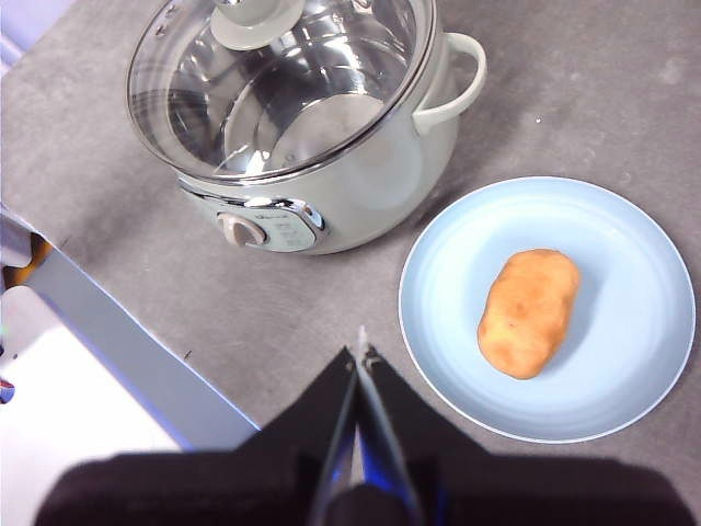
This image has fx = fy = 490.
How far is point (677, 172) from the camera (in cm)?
38.8
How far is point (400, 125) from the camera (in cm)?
33.1
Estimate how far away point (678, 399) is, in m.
0.329
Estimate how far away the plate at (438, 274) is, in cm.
36.3
